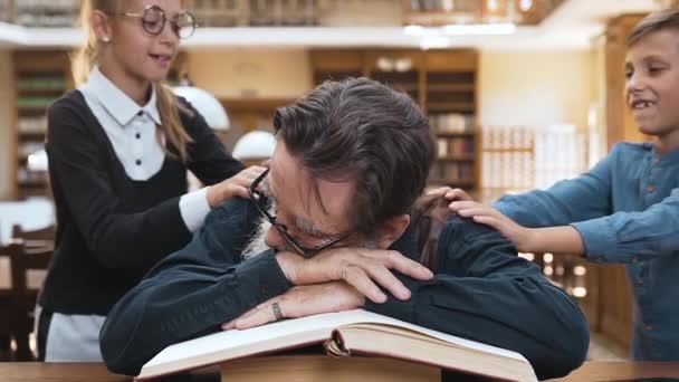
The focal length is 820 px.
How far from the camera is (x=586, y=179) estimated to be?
1.72 m

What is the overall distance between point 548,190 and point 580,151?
12.2 meters

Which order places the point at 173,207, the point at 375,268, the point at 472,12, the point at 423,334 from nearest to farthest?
the point at 423,334, the point at 375,268, the point at 173,207, the point at 472,12

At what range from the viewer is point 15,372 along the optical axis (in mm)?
1238

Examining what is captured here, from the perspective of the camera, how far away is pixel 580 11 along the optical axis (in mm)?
10023

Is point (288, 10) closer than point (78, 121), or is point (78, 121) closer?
point (78, 121)

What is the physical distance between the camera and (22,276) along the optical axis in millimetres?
3344

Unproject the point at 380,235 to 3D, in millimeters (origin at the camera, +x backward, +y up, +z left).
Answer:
(-1206, -65, -60)

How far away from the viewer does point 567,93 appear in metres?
13.7

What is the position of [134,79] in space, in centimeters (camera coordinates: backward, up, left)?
(-176, 24, 44)

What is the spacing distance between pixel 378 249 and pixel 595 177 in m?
0.74

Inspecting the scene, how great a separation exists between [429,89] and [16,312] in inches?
414

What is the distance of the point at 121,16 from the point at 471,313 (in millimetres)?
1027

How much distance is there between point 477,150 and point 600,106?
2.05 m

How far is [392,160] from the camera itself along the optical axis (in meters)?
1.11

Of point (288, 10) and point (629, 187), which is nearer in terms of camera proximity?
point (629, 187)

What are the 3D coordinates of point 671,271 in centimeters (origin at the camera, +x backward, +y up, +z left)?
(-152, -15, -62)

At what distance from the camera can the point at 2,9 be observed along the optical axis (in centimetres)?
1215

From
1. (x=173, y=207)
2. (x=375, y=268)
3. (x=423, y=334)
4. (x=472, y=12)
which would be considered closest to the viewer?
(x=423, y=334)

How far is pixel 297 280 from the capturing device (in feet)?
3.71

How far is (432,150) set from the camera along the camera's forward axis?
117cm

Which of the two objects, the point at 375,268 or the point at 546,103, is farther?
the point at 546,103

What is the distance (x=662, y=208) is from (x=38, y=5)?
12478 millimetres
